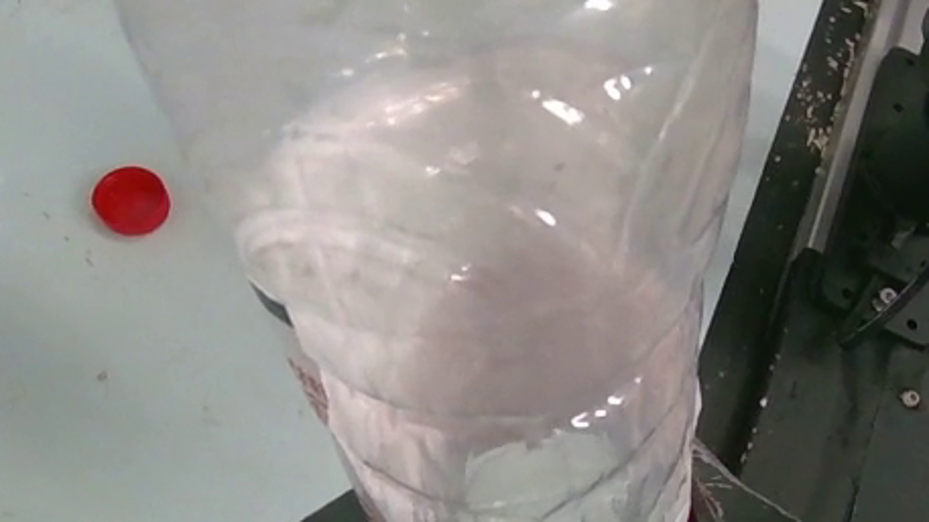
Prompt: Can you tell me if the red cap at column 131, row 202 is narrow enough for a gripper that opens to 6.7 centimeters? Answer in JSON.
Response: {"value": true}

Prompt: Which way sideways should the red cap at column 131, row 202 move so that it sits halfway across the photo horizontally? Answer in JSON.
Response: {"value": "right"}

